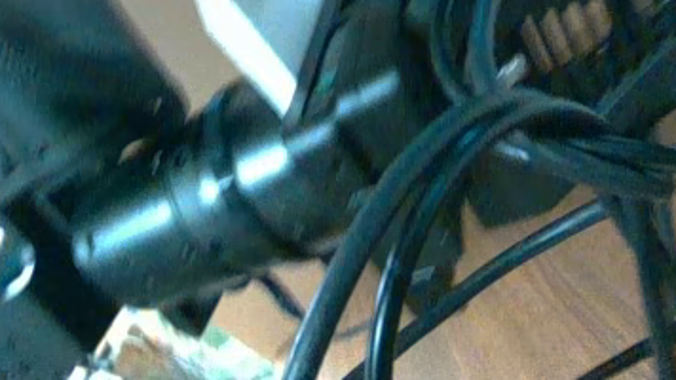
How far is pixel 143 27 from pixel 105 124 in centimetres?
67.3

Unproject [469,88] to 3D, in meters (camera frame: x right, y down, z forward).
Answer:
(0.028, -0.022, 0.139)

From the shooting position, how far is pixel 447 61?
139 mm

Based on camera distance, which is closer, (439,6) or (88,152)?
(439,6)

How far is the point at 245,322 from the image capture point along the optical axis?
93.8 cm

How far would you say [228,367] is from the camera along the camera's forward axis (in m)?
2.45

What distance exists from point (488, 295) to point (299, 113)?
51.0cm

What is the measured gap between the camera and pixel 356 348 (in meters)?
0.74

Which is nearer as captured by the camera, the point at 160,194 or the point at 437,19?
the point at 437,19

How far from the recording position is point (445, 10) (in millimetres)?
140

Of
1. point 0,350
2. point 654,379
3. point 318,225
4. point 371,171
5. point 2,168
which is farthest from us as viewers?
point 654,379

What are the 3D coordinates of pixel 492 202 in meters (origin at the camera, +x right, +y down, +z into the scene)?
(0.039, 0.004, 0.163)

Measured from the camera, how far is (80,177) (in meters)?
0.19

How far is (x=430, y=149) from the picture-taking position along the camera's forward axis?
0.10 meters

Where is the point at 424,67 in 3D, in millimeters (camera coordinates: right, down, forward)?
(18, -26, 140)

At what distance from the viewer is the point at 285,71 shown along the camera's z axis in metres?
0.15

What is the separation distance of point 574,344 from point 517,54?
1.297 feet

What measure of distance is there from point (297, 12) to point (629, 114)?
3.18 inches

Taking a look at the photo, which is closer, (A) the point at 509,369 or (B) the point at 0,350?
(B) the point at 0,350

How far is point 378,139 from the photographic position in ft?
0.42

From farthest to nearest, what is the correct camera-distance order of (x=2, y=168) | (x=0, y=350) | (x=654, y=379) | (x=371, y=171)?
(x=654, y=379) → (x=0, y=350) → (x=2, y=168) → (x=371, y=171)

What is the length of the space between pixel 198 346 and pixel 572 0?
2464 mm

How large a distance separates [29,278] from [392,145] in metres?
0.14
